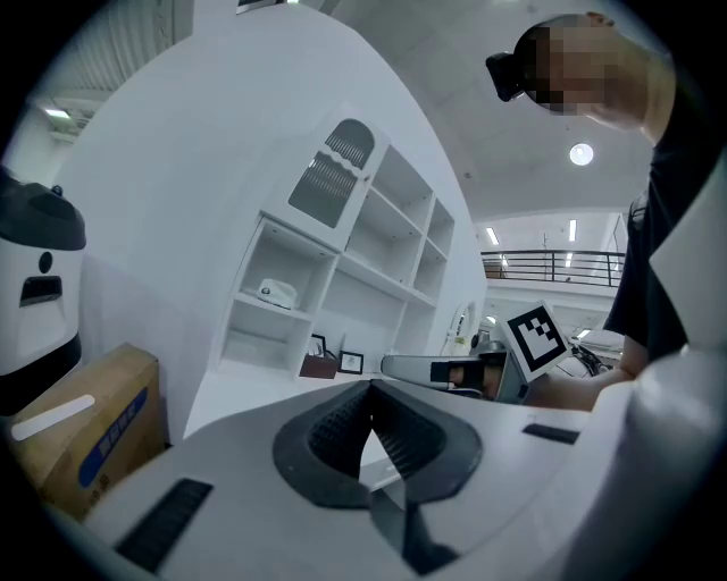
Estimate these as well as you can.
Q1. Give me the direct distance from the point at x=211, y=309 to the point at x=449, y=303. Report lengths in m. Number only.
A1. 1.67

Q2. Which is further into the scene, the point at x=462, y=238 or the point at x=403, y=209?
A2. point at x=462, y=238

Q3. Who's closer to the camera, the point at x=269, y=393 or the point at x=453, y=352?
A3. point at x=269, y=393

